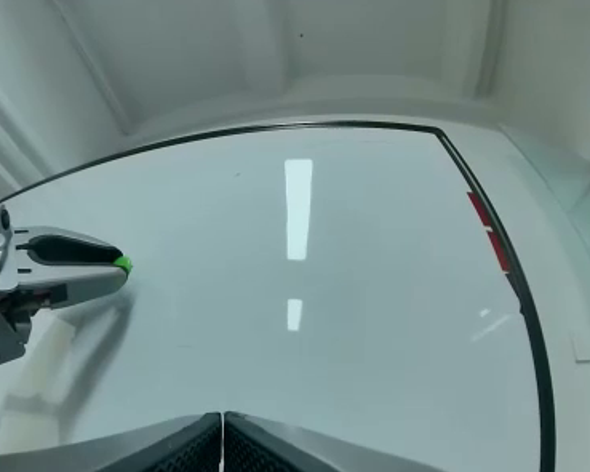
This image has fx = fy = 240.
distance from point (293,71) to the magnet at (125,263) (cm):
214.8
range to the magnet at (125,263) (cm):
20.0
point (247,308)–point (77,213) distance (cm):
37.3
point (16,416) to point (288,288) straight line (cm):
35.3
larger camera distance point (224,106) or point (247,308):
point (224,106)
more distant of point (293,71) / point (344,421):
point (293,71)
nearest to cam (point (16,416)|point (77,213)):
point (16,416)
